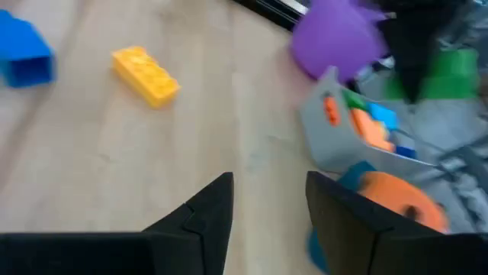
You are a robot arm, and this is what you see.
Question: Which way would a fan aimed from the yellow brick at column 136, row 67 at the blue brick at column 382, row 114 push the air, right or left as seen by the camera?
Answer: right

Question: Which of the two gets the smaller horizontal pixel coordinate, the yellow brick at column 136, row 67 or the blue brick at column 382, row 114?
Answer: the yellow brick

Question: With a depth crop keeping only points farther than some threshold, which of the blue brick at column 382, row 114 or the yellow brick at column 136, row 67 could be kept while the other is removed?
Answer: the blue brick

